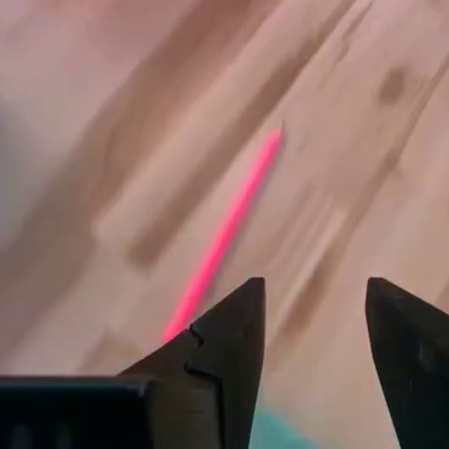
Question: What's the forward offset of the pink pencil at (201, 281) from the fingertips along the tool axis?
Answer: 13.5cm

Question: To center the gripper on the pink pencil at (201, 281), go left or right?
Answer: Left

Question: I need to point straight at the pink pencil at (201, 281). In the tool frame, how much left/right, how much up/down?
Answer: Left: 6.5cm and down: 6.5cm

